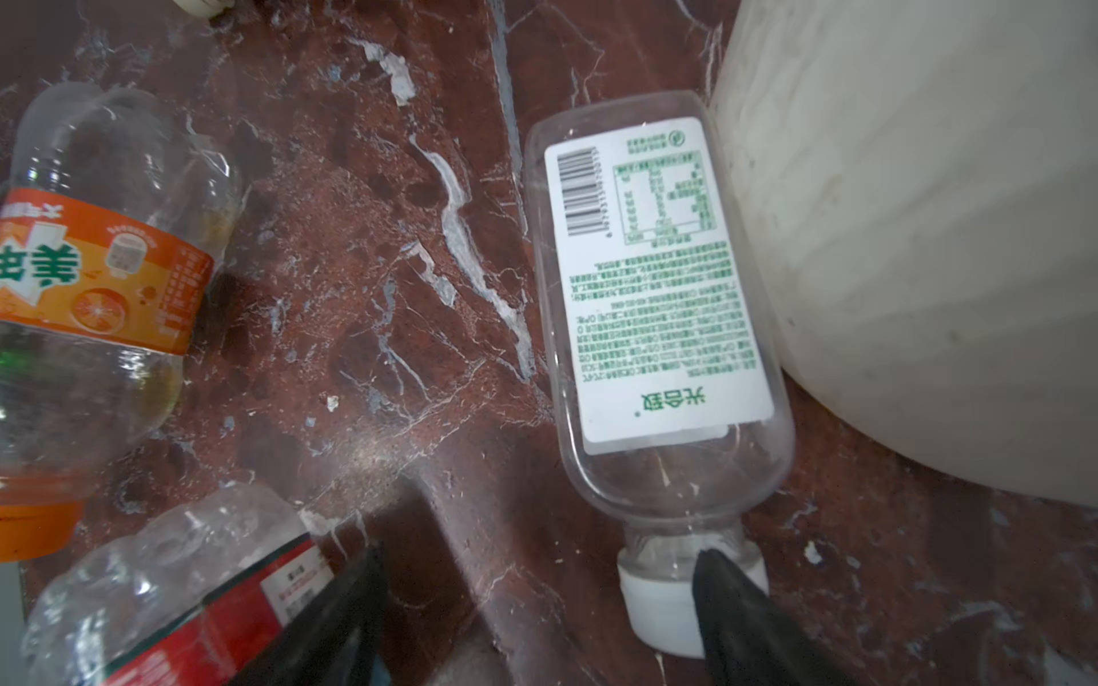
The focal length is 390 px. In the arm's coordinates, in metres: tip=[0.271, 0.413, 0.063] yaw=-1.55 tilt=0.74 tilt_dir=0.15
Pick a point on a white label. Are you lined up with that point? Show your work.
White label: pixel (659, 286)
Going straight down, the gripper lands at: (547, 529)
Offset right in the picture ≈ 0.038 m
Offset up in the picture ≈ 0.071 m
Picture right, in the arm's axes = (cos(yaw), sin(yaw)) = (cos(-1.55), sin(-1.55)) = (0.021, -1.000)
Picture up, in the arm's axes = (-sin(yaw), cos(yaw)) = (1.000, 0.021)
Move = offset right · picture right + offset up · picture up = 0.038 · (0.021, -1.000) + 0.071 · (1.000, 0.021) = (0.072, -0.037) m
New position = tip + move = (0.271, 0.413) + (0.072, -0.037) = (0.343, 0.376) m
Distance to move = √(0.072² + (-0.037)²) = 0.081 m
Lined up (within 0.02 m)? 0.081 ≥ 0.02, so no
